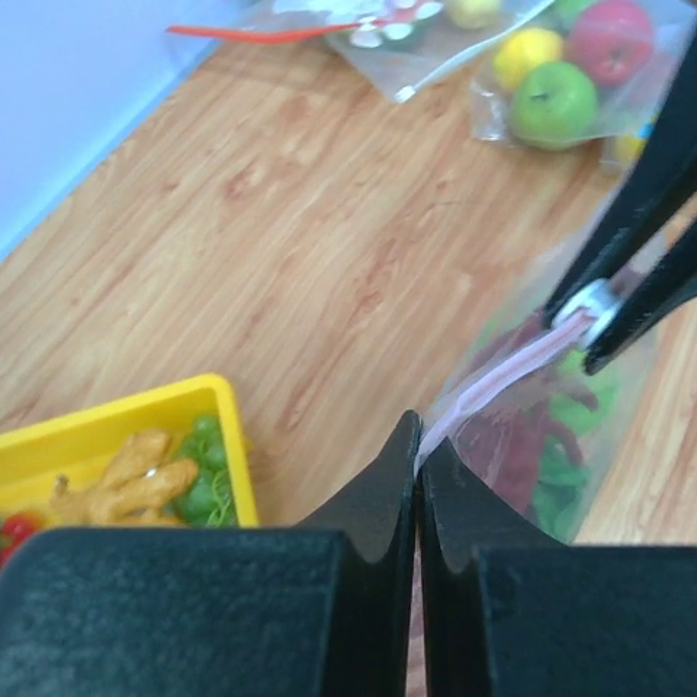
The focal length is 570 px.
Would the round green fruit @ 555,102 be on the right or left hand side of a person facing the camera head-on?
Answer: left
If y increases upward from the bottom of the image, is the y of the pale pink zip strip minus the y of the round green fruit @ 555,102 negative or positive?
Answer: negative
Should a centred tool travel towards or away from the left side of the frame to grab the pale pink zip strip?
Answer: away from
